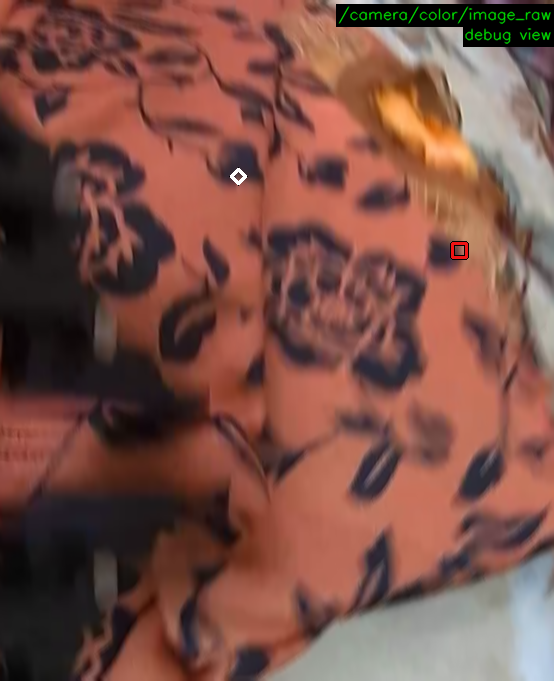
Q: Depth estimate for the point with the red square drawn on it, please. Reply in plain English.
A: 215 mm from the camera.
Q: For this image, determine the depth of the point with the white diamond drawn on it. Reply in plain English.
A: 170 mm, roughly.
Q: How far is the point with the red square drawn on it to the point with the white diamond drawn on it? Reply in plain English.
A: approx 111 mm
